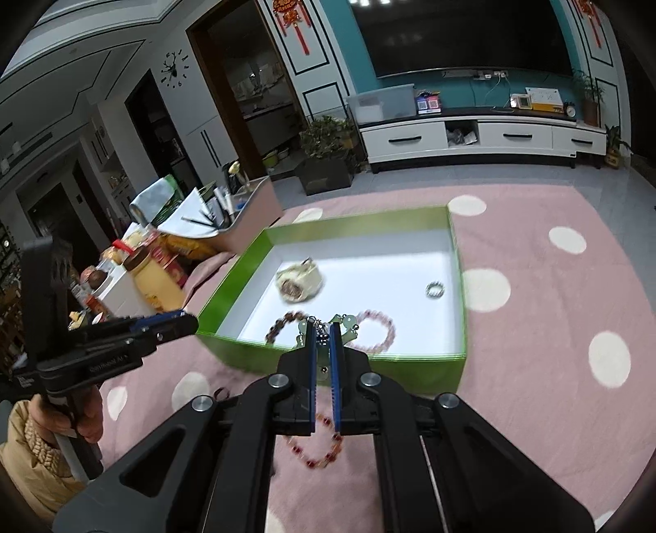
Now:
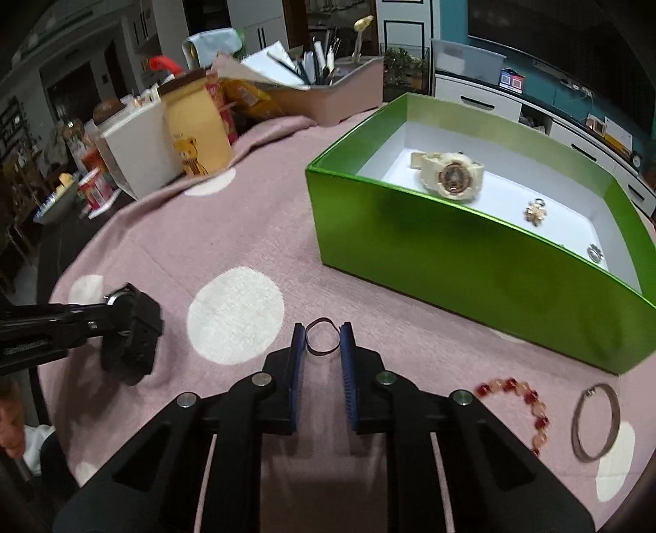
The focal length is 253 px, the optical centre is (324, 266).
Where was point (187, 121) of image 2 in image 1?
[149, 284]
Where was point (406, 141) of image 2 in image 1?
[280, 260]
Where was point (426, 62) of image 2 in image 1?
[351, 119]
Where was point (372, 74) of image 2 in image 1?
[263, 196]
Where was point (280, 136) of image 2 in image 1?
[209, 275]
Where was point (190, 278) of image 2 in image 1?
[171, 380]
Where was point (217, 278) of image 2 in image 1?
[182, 378]
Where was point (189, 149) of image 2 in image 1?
[155, 301]
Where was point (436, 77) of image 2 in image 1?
[360, 132]
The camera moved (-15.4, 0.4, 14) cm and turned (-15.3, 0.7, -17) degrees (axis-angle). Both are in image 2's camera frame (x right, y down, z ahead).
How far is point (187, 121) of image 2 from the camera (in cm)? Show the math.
In image 1: (149, 284)
Lens distortion: too large to triangulate
Depth ≈ 22.4 cm
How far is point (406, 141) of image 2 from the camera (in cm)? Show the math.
In image 1: (280, 260)
Lens distortion: too large to triangulate
Depth ≈ 26.3 cm
